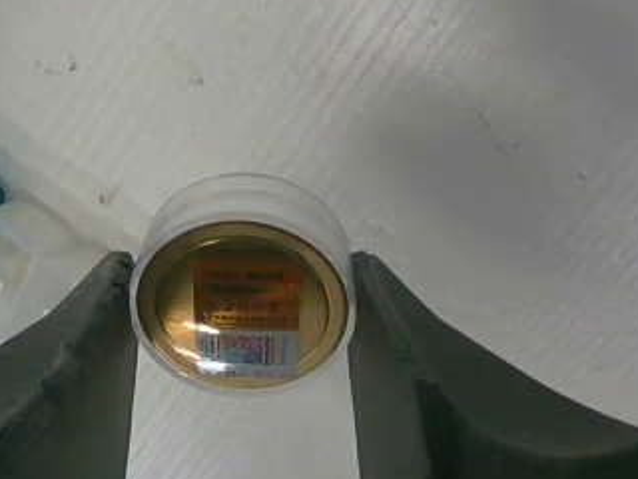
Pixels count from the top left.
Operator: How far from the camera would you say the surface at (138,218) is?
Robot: 0.245 metres.
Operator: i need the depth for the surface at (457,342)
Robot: 0.102 metres.
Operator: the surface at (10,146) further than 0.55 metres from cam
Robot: No.
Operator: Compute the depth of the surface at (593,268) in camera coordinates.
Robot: 0.219 metres.
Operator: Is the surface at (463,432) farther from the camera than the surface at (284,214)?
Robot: No.
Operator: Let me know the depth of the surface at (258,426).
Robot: 0.253 metres.
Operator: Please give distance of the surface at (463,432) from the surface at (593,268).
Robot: 0.158 metres.
